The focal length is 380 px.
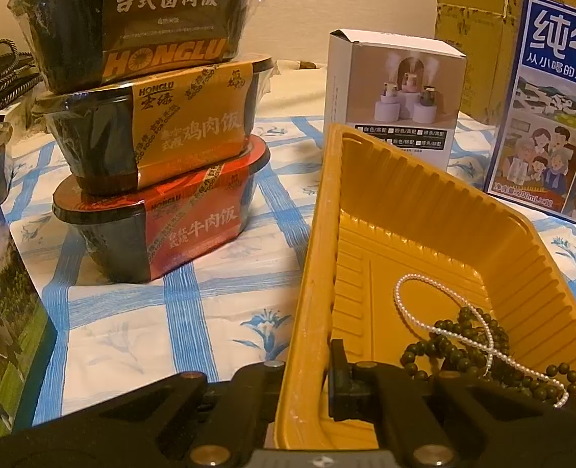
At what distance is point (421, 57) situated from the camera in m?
0.35

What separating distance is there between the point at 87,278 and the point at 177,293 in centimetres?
9.6

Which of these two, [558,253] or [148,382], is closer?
[148,382]

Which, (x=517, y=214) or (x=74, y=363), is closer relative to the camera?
(x=74, y=363)

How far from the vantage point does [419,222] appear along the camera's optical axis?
31.8cm

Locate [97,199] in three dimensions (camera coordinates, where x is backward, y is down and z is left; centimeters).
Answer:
(-27.1, -2.8, 15.0)

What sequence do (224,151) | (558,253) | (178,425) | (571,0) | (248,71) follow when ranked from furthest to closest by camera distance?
(571,0) → (558,253) → (224,151) → (248,71) → (178,425)

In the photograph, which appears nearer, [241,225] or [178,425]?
[178,425]

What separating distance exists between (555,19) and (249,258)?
1.461 feet

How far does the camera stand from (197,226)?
1.055 ft

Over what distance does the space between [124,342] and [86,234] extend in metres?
0.09

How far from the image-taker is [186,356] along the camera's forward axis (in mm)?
250

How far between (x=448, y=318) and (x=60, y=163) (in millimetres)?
581

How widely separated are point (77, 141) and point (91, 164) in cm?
2.1

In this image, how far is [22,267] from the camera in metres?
0.22

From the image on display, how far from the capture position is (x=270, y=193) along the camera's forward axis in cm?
45.2

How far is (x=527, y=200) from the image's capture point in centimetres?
43.9

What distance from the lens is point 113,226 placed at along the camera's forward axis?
0.27 metres

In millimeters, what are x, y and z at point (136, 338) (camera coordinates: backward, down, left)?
(-260, 76, 114)

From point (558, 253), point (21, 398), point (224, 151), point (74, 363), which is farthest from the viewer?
point (558, 253)

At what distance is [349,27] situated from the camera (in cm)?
108.7

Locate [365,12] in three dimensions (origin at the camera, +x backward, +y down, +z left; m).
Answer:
(-1.064, -0.722, -0.232)

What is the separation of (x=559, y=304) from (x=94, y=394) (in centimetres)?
33.8
